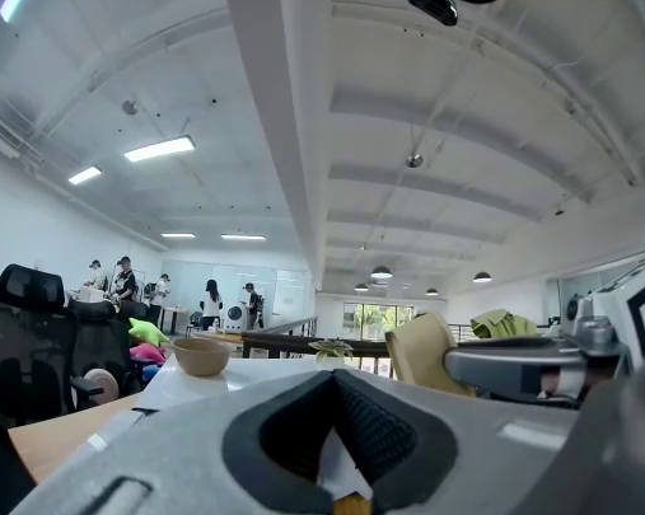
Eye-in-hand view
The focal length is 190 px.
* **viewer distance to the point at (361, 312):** 205 in.
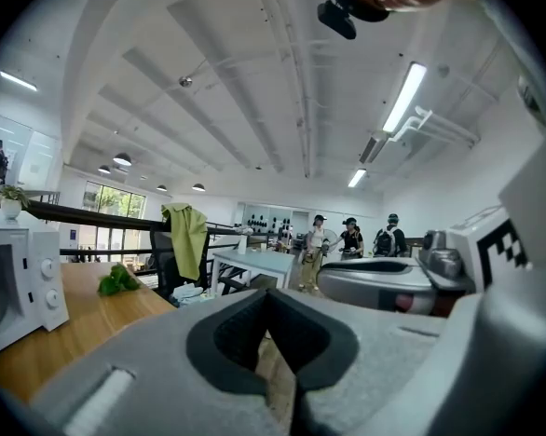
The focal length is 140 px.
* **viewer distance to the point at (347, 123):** 92 in.
